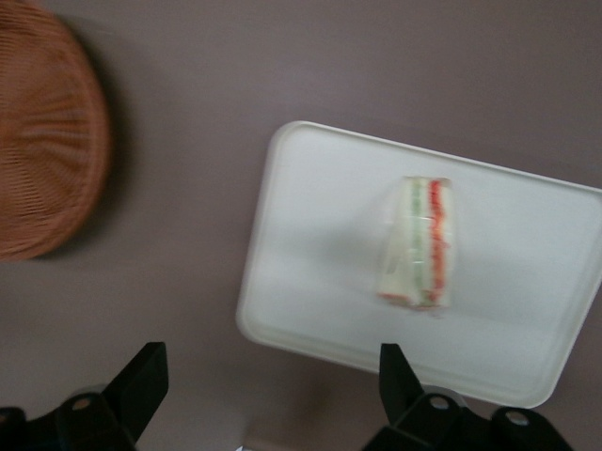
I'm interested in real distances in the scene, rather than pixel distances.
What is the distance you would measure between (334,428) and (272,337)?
0.477 ft

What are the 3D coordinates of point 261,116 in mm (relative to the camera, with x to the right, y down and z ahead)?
(-46, -125, 398)

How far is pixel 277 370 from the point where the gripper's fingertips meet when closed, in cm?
31.7

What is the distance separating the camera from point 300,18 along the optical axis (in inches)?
14.77

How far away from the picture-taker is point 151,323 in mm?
459

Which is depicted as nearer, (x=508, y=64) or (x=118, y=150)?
(x=508, y=64)

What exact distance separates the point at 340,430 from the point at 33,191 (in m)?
0.473

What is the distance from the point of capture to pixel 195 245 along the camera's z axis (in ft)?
1.424

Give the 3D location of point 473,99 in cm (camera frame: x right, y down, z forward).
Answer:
(17.5, -13.5, 37.3)

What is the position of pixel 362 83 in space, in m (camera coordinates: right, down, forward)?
(0.062, -0.154, 0.381)

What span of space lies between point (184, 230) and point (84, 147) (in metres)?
0.138

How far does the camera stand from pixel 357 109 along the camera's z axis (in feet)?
1.268

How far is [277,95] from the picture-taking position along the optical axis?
0.392 meters

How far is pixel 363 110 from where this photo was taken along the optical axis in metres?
0.386

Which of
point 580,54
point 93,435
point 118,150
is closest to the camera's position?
point 93,435

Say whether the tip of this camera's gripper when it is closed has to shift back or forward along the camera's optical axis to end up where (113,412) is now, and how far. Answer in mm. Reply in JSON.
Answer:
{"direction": "back", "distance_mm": 55}

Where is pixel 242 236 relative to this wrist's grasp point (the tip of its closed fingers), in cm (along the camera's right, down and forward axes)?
(-5.9, -4.6, 26.3)

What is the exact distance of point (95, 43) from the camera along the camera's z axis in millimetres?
399

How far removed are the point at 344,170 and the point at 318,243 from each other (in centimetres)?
8.8

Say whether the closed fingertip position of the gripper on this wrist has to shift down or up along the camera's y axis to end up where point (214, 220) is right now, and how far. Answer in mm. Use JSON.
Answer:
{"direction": "up", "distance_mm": 64}

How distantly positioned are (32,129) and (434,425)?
1.619 ft

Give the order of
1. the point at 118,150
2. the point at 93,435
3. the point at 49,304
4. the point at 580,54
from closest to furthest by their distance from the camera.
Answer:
the point at 93,435
the point at 580,54
the point at 118,150
the point at 49,304

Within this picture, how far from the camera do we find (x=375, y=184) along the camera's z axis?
398mm

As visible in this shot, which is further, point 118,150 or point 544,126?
point 118,150

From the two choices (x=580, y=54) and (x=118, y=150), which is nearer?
(x=580, y=54)

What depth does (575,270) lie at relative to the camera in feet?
1.296

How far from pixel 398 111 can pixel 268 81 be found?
0.142 meters
